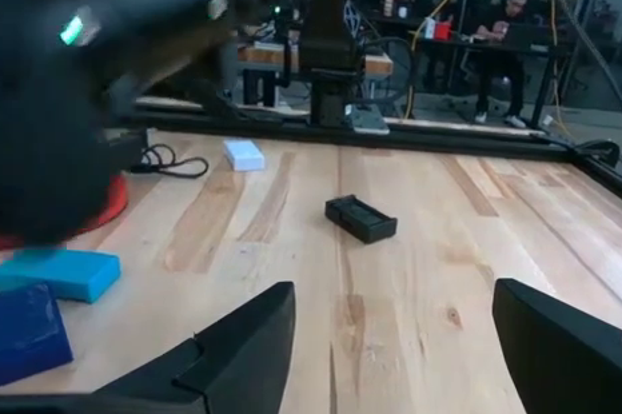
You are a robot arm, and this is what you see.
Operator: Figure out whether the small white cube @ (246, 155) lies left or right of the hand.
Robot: left
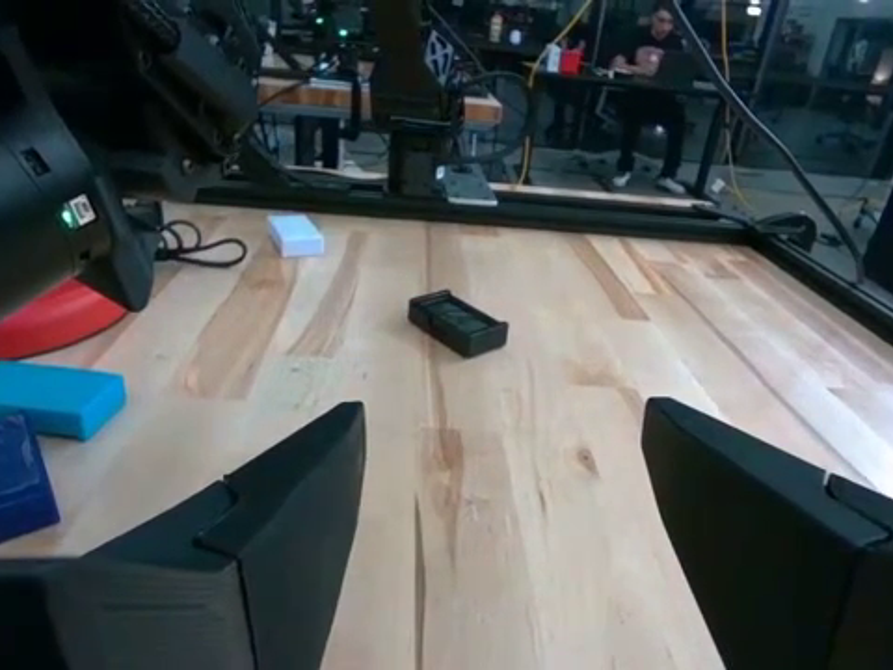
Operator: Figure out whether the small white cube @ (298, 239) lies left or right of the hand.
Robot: left
